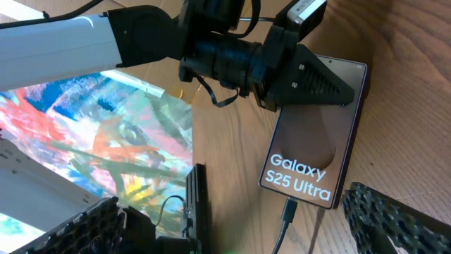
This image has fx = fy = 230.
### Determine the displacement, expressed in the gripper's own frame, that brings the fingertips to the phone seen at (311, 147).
right by 92 millimeters, down by 50 millimeters, forward by 140 millimeters

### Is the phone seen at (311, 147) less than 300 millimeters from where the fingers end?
yes

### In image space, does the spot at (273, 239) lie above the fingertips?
no

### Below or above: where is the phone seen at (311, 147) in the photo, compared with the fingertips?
above

